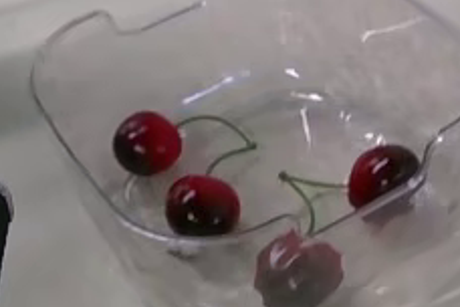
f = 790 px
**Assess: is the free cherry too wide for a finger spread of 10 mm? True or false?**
true

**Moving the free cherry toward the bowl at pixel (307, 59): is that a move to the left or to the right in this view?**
right

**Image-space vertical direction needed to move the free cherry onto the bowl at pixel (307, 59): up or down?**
up

